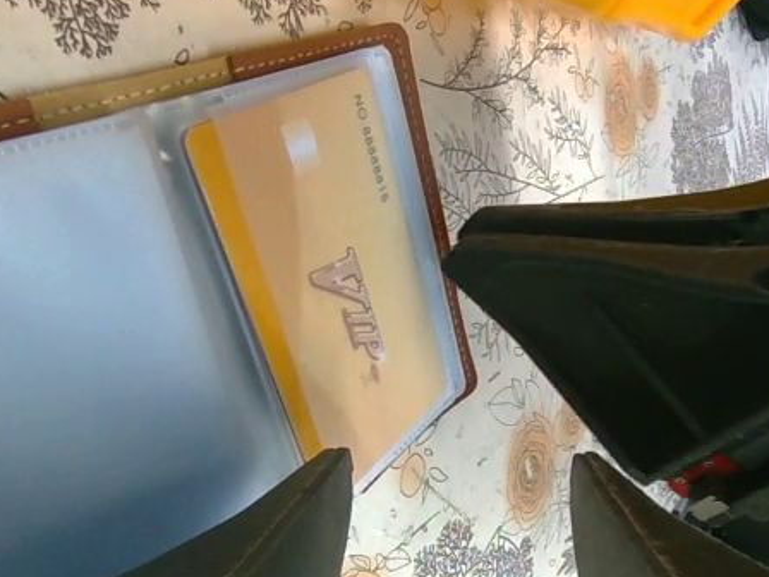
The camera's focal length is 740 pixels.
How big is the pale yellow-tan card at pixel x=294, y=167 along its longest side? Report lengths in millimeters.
85
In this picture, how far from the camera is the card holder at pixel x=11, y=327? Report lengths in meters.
0.101
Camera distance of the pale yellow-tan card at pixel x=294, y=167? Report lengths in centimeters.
15.0
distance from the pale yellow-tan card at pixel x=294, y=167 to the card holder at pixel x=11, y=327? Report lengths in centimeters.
6.6
